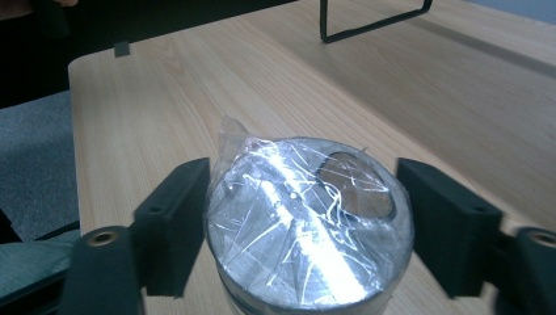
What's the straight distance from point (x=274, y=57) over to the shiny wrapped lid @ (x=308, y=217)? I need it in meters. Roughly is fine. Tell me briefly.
Roughly 0.41 m in a straight line.
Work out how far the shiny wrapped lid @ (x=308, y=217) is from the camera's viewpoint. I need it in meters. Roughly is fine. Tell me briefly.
About 0.08 m from the camera.
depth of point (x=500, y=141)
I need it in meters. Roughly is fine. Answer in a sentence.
That's 0.29 m.
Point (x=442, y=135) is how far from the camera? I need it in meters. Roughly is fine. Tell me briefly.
Roughly 0.30 m.
